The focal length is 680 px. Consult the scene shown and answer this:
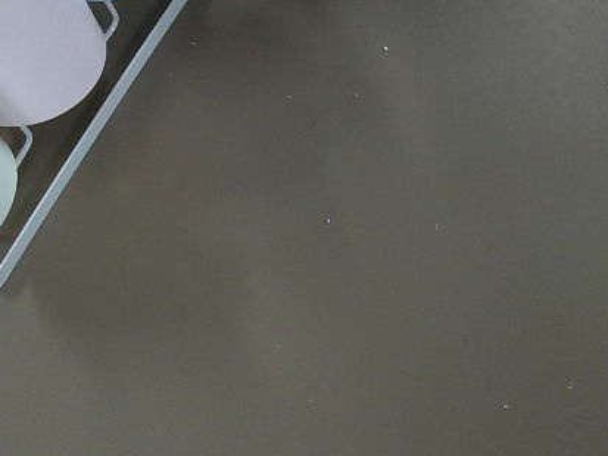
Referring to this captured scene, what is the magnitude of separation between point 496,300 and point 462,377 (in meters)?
0.045

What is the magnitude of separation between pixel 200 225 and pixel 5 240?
0.361ft

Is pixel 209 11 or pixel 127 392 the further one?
pixel 209 11

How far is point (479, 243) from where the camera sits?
1.251ft

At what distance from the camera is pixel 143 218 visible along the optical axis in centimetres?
38.2

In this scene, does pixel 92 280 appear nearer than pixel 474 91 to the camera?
Yes

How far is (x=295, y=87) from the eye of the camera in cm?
40.0

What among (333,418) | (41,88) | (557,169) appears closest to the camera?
(41,88)

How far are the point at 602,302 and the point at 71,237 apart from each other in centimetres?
29.2

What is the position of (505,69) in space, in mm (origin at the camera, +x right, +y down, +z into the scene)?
(118, -93, 403)

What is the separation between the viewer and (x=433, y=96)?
0.399 metres

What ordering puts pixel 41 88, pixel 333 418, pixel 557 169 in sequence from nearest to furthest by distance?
pixel 41 88 → pixel 333 418 → pixel 557 169

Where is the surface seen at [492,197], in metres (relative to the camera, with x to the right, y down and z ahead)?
(0.105, -0.017, 0.387)

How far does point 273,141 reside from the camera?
0.392m

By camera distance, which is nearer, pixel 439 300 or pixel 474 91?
pixel 439 300

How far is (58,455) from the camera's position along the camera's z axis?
1.166ft

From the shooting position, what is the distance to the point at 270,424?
1.181 ft

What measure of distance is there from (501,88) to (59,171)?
259 mm

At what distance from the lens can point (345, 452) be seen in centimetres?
35.8

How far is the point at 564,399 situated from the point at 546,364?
0.019 m

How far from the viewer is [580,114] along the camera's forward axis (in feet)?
1.304

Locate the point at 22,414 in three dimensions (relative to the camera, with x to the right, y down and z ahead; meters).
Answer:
(-0.149, 0.099, 0.359)

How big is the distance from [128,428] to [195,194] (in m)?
0.130
